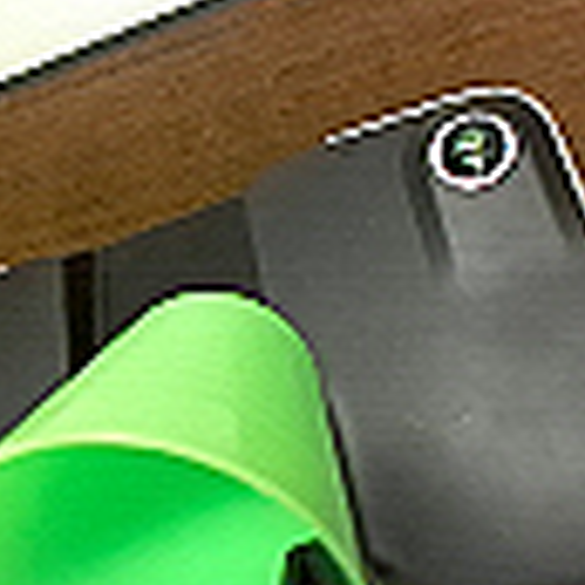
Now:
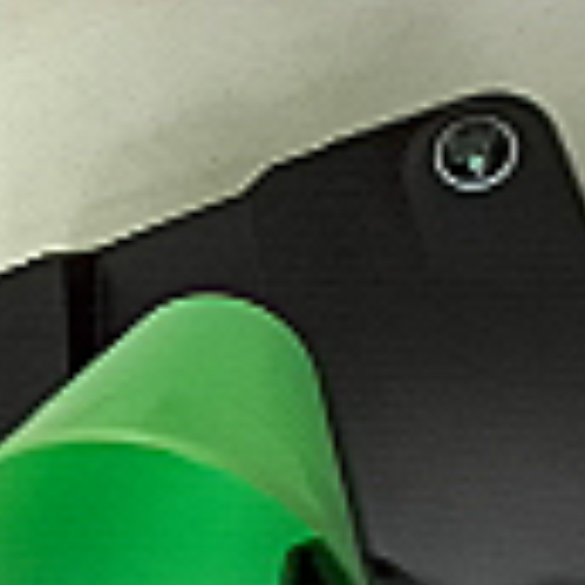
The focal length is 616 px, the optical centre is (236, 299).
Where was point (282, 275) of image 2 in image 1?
[281, 273]
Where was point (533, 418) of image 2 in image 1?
[532, 413]
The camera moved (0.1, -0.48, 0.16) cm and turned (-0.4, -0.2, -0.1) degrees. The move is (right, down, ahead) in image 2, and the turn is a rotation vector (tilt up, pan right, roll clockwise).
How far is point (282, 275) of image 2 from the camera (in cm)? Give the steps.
In image 1: (281, 273)
Lens distortion: small
Corrected for the turn = (281, 273) rotated by (0.4, 0.2, 0.1) degrees = (283, 269)
Shift in y = 269 - 275 = -6 px, too small to triangulate
Depth by eye ≈ 46.1 cm
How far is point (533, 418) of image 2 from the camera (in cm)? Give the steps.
In image 1: (532, 413)
Lens distortion: small
Corrected for the turn = (532, 413) rotated by (0.4, 0.2, 0.1) degrees = (534, 409)
Shift in y = 409 - 418 = -9 px, too small to triangulate
Depth by eye ≈ 37.0 cm
